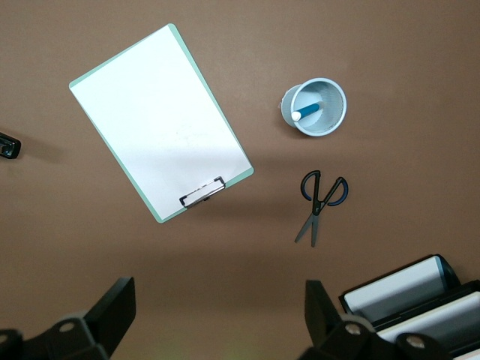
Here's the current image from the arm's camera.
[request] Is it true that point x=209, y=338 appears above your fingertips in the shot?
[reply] No.
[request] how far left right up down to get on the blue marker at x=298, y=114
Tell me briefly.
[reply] You'd go 99 mm right and 128 mm up.
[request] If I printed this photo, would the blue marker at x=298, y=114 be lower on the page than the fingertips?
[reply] No.
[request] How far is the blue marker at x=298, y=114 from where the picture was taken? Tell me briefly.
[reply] The depth is 438 mm.
